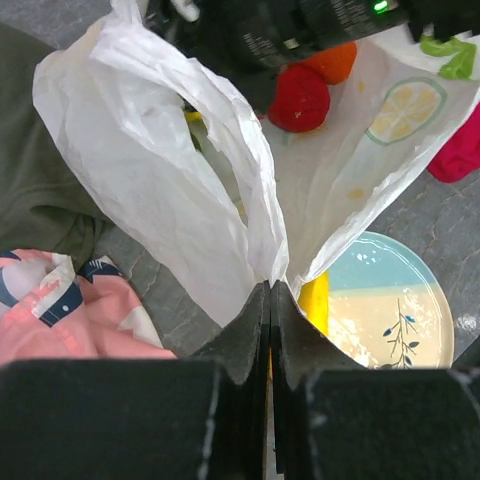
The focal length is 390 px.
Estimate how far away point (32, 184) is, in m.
0.317
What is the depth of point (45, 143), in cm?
34.9
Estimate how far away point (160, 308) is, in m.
0.373
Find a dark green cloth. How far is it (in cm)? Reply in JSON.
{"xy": [17, 197], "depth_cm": 30.5}
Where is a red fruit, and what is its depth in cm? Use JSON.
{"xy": [300, 109], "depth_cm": 40.2}
